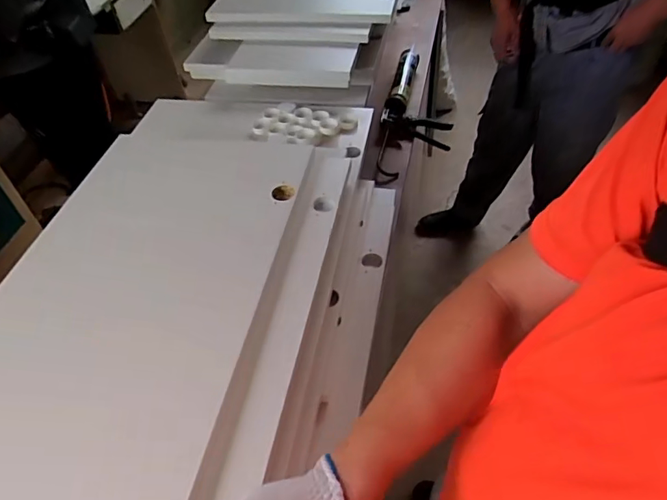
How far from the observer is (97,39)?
84.04 inches

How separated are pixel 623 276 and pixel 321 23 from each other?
103.7cm

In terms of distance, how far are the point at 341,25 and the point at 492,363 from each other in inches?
37.04

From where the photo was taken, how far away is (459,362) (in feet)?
1.42

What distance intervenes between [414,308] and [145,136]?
1.37 meters

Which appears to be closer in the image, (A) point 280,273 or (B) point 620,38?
(A) point 280,273

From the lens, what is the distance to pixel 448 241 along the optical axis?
80.21 inches

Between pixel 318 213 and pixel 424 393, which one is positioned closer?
pixel 424 393

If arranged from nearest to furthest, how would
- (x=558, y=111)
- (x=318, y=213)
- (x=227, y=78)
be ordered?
(x=318, y=213)
(x=227, y=78)
(x=558, y=111)

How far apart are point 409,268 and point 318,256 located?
4.091ft

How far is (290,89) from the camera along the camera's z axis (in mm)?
1108

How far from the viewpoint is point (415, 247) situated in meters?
1.94

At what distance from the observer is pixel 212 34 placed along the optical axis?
3.953ft

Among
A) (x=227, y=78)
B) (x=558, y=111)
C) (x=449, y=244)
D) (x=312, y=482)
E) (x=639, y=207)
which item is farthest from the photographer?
(x=449, y=244)

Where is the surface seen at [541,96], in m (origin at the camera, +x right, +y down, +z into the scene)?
(0.628, -0.465, 1.529)

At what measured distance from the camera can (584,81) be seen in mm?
1357

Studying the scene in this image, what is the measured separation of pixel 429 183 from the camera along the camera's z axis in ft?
7.29

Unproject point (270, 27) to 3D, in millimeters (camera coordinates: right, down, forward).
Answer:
(-145, -508, 1153)

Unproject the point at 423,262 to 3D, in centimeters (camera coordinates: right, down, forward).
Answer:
(35.1, 4.7, 197.2)

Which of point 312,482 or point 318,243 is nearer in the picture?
point 312,482

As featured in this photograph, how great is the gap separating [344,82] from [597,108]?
77.8 centimetres

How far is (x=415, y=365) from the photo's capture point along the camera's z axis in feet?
1.43

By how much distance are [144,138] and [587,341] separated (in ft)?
2.61
